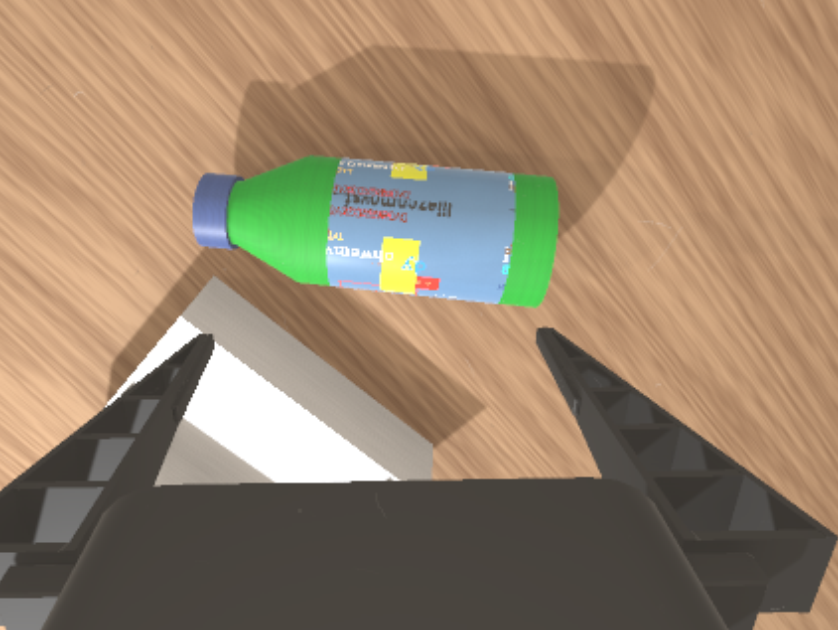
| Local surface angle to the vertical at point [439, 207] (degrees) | 48 deg |
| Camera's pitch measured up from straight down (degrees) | 30 deg |
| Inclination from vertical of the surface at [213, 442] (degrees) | 90 deg |
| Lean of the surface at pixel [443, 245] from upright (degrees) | 78 deg |
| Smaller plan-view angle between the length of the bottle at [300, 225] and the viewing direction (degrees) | 89 deg |
